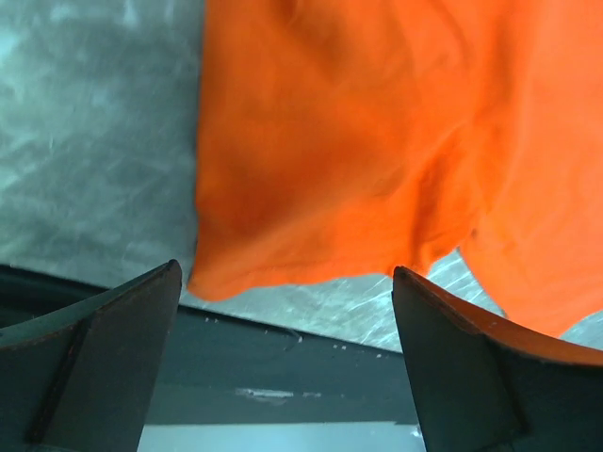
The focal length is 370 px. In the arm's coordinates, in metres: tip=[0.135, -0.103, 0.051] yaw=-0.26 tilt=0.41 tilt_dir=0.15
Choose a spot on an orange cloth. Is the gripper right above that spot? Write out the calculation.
Orange cloth: pixel (380, 136)
Where the gripper would land: (259, 216)
Offset right in the picture ≈ 0.062 m
Offset up in the picture ≈ 0.030 m
Picture right, in the arm's axes = (cos(yaw), sin(yaw)) = (cos(-0.26), sin(-0.26)) = (0.966, -0.257)
Picture up, in the arm's axes = (-sin(yaw), cos(yaw)) = (0.257, 0.966)
Move = offset right * picture right + offset up * picture up = 0.062 * (0.966, -0.257) + 0.030 * (0.257, 0.966) = (0.068, 0.013) m
Target = tip + move = (0.135, -0.103) + (0.068, 0.013) = (0.203, -0.090) m
Distance to move = sqrt(0.068^2 + 0.013^2) = 0.069 m
Lined up (within 0.02 m)? 0.069 >= 0.02, so no
